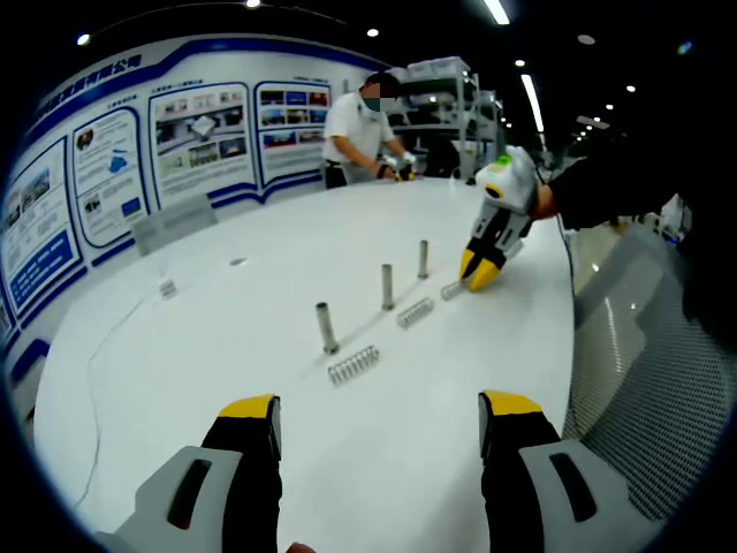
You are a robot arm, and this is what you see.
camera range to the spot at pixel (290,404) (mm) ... 189
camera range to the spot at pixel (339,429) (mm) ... 169
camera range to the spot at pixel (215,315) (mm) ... 307
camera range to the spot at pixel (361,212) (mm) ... 751
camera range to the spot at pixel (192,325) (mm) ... 285
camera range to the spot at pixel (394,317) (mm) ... 292
